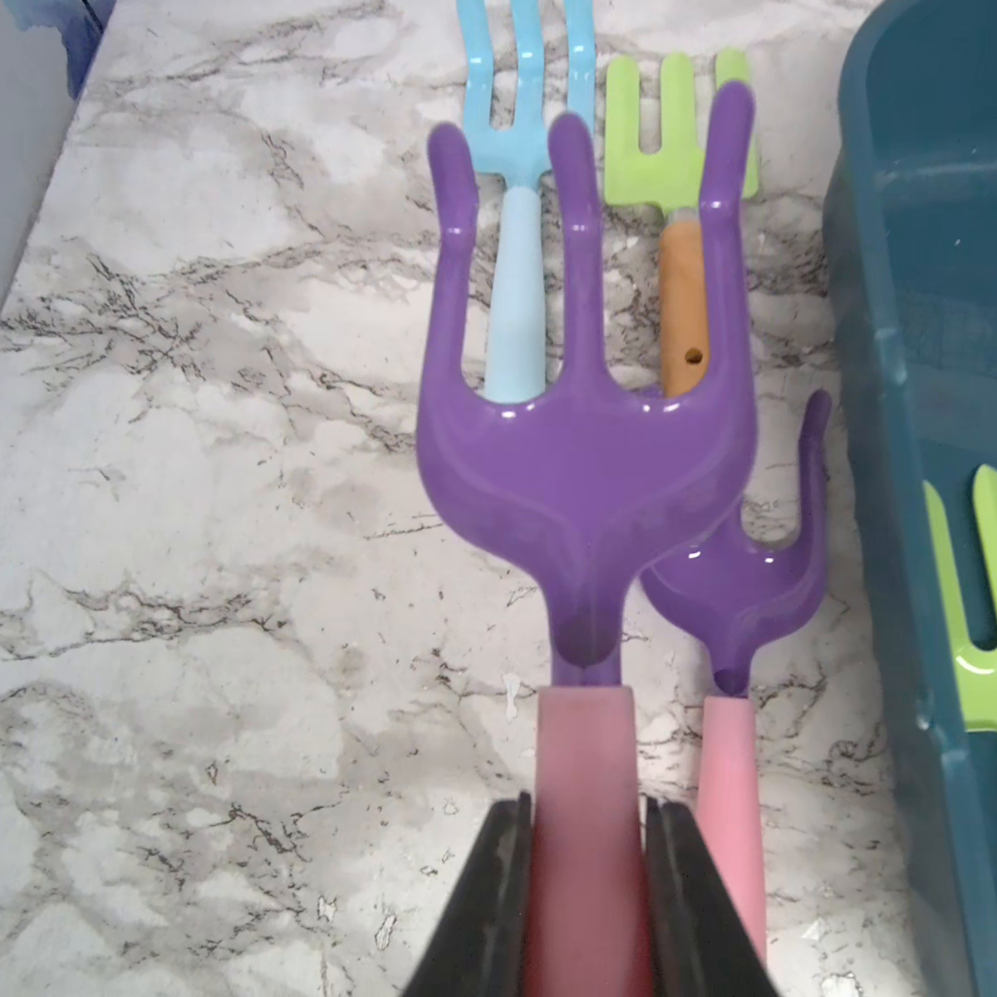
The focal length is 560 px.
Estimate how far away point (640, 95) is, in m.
0.276
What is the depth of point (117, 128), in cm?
29.7
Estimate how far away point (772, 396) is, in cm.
23.1
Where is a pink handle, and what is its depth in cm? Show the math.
Position in the image: (590, 887)
Edge pixels: (532, 841), (640, 841)
Apparent span = 640 - 532 = 108 px
Actual span ≈ 1.5 cm
Distance from the camera = focal length · actual span / apparent span = 560 · 1.5 / 108 = 7.8 cm
